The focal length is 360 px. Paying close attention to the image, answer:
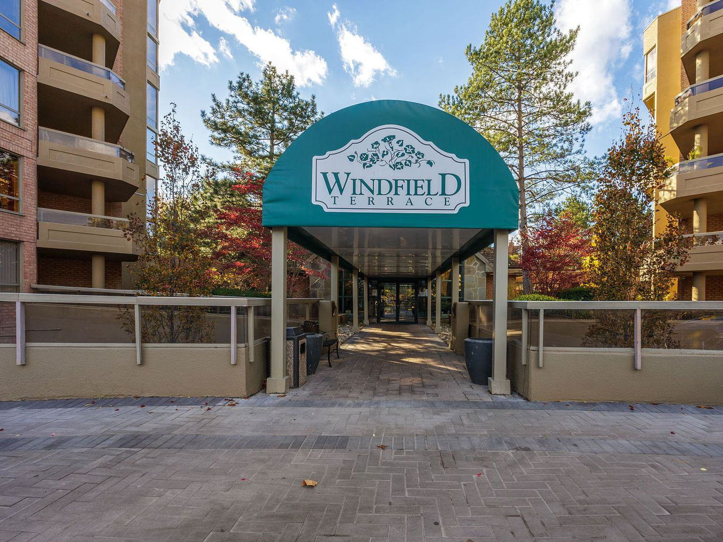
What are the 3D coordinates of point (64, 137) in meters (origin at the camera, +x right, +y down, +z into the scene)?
(-10.51, -4.79, 14.22)

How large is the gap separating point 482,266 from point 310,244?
16938 millimetres

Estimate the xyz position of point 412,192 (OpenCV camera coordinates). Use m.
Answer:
(0.91, -1.35, 6.18)

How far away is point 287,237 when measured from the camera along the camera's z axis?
7012mm

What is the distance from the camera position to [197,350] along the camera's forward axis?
6272 mm

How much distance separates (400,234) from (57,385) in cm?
646

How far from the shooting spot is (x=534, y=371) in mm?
5688

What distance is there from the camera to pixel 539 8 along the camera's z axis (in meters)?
16.4

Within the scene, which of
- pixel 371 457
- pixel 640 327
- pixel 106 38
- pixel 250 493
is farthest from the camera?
pixel 106 38

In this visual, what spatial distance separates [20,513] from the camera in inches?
127

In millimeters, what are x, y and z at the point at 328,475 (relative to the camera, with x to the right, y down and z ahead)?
(-300, 2016, 3647)

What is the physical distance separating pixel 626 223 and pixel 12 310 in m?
10.6

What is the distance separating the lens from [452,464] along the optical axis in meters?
3.76

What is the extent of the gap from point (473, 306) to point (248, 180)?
13.0 m

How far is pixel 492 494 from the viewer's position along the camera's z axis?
10.4 feet

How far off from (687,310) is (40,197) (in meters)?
20.9

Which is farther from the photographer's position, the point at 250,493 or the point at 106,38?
the point at 106,38

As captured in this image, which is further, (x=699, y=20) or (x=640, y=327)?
(x=699, y=20)

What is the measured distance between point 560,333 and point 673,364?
1872 millimetres

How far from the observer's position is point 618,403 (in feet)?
18.0

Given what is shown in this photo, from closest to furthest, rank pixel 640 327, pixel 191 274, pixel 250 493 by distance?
1. pixel 250 493
2. pixel 640 327
3. pixel 191 274

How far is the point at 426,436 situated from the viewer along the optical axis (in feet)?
14.8
